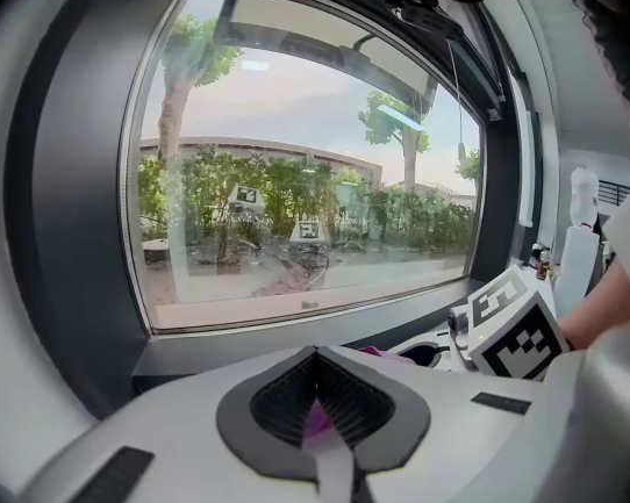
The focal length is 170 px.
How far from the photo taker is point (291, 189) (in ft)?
0.797

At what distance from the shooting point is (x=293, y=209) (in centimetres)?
25.0

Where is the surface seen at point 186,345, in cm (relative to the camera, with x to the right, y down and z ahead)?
(-16.2, 11.6, 17.3)

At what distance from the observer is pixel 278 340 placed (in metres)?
0.208

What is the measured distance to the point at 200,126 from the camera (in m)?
0.175

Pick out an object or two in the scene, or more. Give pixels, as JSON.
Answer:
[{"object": "cloth", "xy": [387, 352]}, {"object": "white bottle", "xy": [584, 196]}]

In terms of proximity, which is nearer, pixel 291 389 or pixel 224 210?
pixel 291 389

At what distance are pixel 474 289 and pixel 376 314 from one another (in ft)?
1.272

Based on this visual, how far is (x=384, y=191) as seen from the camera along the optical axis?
0.309 metres

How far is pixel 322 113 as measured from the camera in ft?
0.760

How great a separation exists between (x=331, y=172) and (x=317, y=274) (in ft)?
0.541

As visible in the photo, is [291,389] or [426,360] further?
[426,360]

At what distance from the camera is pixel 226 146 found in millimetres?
195

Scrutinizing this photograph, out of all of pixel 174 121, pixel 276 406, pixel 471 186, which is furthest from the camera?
pixel 471 186

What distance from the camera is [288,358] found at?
0.278 feet

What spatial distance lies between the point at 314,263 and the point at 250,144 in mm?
196

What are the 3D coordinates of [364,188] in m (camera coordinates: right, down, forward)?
(0.085, -0.109, 0.291)

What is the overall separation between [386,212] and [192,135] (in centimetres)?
33.2
